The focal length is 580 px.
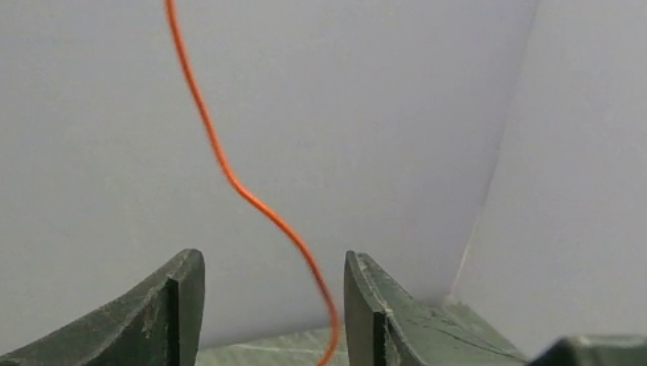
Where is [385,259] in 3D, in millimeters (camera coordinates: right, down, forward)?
(85, 107, 804)

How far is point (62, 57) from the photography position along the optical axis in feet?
1.663

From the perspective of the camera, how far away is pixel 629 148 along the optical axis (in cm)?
65.7

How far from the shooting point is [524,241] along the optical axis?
2.582ft

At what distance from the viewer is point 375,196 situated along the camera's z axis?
0.748 meters

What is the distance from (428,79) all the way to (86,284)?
46.4 cm

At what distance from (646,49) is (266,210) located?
45.3cm

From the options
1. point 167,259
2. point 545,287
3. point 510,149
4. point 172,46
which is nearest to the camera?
point 172,46

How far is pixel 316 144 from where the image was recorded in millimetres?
673

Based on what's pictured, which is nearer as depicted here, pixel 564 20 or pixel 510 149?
pixel 564 20

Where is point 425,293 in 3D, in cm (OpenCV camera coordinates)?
(15.3, 16.8, 87.4)

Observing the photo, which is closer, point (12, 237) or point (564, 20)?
point (12, 237)

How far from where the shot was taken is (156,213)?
24.08 inches

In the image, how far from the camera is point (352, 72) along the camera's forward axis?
0.659 m

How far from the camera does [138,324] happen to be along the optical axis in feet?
0.300

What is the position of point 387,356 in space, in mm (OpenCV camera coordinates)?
(9, 25, 83)

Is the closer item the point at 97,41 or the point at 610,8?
the point at 97,41

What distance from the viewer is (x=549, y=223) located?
0.750 meters

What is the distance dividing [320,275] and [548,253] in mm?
295

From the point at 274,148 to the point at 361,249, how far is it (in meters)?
0.208

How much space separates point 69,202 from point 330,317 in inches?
15.35

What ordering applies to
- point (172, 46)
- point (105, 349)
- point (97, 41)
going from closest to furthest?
point (105, 349), point (97, 41), point (172, 46)

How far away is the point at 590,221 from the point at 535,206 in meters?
0.082
